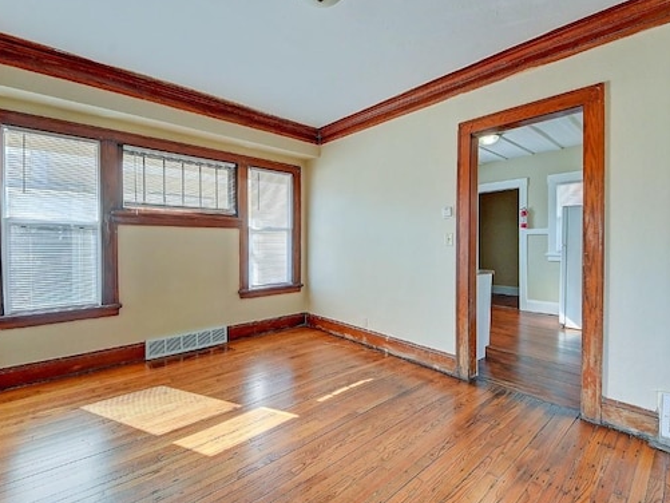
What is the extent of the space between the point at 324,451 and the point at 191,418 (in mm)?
961

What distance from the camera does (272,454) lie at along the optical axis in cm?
196

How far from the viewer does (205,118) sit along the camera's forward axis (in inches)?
141

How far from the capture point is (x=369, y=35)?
2.39m

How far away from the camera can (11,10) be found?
221cm

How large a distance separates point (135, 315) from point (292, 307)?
6.09ft

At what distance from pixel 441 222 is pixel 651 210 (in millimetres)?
1459

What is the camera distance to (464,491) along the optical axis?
64.9 inches

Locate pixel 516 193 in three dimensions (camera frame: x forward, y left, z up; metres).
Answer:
(7.79, -4.12, 1.31)

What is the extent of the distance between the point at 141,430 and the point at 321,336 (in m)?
2.36

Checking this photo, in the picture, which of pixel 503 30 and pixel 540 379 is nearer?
pixel 503 30

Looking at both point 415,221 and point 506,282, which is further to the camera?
point 506,282

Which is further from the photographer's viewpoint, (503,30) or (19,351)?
(19,351)

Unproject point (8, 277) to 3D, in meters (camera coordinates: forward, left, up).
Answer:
(2.85, 2.56, -0.21)

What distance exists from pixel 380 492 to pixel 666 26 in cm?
299

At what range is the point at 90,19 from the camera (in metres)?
2.28

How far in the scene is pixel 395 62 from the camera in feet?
9.02

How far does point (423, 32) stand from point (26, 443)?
3.52m

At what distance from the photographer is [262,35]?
2.41 meters

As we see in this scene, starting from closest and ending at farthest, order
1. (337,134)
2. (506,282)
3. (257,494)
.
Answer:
(257,494)
(337,134)
(506,282)

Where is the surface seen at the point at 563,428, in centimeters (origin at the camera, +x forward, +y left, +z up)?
(218, -145, -112)

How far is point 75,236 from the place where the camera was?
316 centimetres

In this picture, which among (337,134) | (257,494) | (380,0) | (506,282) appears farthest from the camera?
(506,282)
